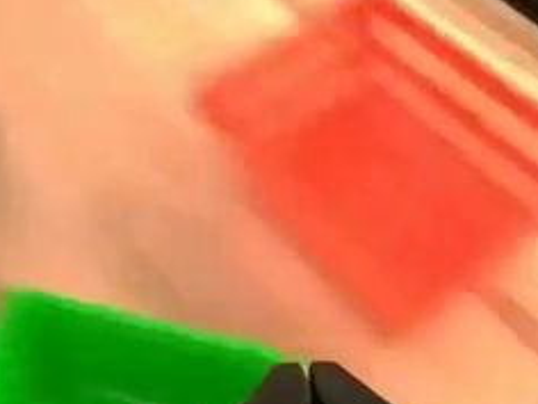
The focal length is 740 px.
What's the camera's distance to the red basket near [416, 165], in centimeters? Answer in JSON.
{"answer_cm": 37.6}
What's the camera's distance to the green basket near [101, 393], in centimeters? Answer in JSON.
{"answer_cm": 32.8}
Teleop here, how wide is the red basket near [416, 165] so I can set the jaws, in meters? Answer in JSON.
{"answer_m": 0.147}
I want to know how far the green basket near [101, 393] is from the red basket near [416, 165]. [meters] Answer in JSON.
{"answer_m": 0.192}
